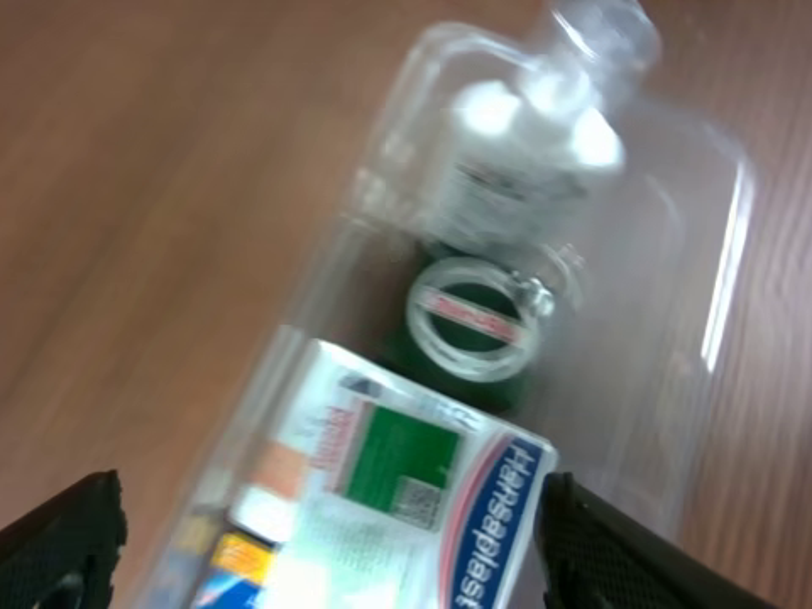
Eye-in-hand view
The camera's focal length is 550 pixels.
Should the arm shift up or down, in the image from its camera, to be aimed at the bottle seen at (528, 163)? Answer in JSON. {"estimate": "up"}
what's the side-to-side gap from the fingers to the bottle seen at (528, 163)
(Unit: centimeters) Answer in JSON. Use signs: + is right. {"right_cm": 7.3}
How far away along the pointing direction is the bottle seen at (528, 163) from the gripper fingertips, in centimeters? Answer in JSON. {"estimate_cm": 13.5}
